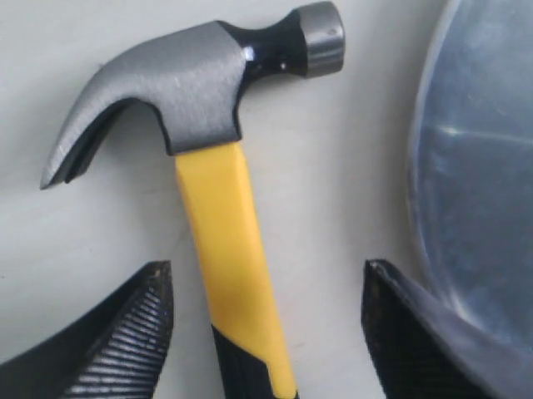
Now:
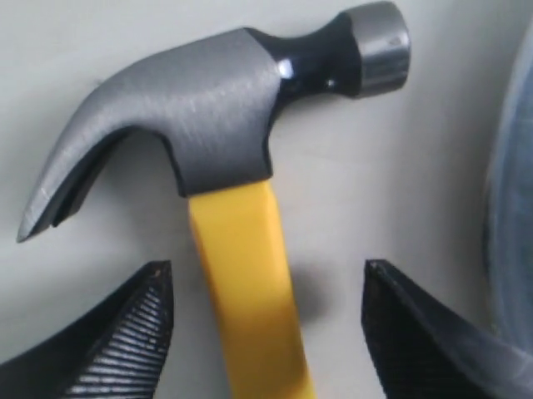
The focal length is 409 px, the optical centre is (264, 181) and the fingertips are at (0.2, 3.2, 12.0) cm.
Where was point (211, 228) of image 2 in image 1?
[195, 180]
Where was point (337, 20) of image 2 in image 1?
[290, 16]
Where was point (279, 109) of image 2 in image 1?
[246, 86]
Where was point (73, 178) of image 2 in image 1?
[84, 139]
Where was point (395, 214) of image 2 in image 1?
[342, 176]
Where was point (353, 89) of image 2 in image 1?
[302, 70]
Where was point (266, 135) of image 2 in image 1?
[236, 106]
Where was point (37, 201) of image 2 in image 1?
[56, 156]
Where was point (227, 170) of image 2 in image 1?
[205, 133]
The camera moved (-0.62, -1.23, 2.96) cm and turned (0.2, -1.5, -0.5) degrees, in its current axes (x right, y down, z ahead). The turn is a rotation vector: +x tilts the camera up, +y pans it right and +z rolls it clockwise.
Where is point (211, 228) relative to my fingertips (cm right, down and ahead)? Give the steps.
In image 1: (195, 180)
Lens distortion: small
With the camera's turn undone = (195, 180) rotated by (-0.2, 1.5, 0.5) degrees = (206, 181)
Parallax in y = 181 - 228 = -47 px
Pixels from centre = 181 - 181 = 0 px
Depth = (focal length × move down - pixels from centre × move ahead) / parallax = (409 × (-1.23) - 0 × 2.96) / (-47) = (-503.07 - 0) / (-47) = -503.07 / (-47) = 10.7 cm
Right of the camera = (x - centre x) × depth / focal length = (211 - 264) × 10.7 / 409 = -1.4 cm
Down from the camera = (y - centre y) × depth / focal length = (228 - 181) × 10.7 / 409 = 1.2 cm
From the fingertips = (right, down, depth) - fingertips = (-1.4, 1.2, 10.7) - (0.2, 3.2, 12.0) = (-1.6, -2.0, -1.3) cm
Between the fingers? no
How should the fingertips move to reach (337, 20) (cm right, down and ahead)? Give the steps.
In image 1: (290, 16)
Lens distortion: small
With the camera's turn undone = (290, 16) rotated by (-0.2, 1.5, 0.5) degrees = (302, 18)
Parallax in x = 302 - 337 = -35 px
Pixels from centre = 302 - 264 = 38 px
Depth = (focal length × move right - pixels from centre × move ahead) / parallax = (409 × (-0.62) - 38 × 2.96) / (-35) = (-253.58 - 112.48) / (-35) = -366.06 / (-35) = 10.5 cm
Right of the camera = (x - centre x) × depth / focal length = (337 - 264) × 10.5 / 409 = 1.9 cm
Down from the camera = (y - centre y) × depth / focal length = (20 - 181) × 10.5 / 409 = -4.1 cm
From the fingertips = (right, down, depth) - fingertips = (1.9, -4.1, 10.5) - (0.2, 3.2, 12.0) = (1.7, -7.3, -1.5) cm
Between the fingers? no
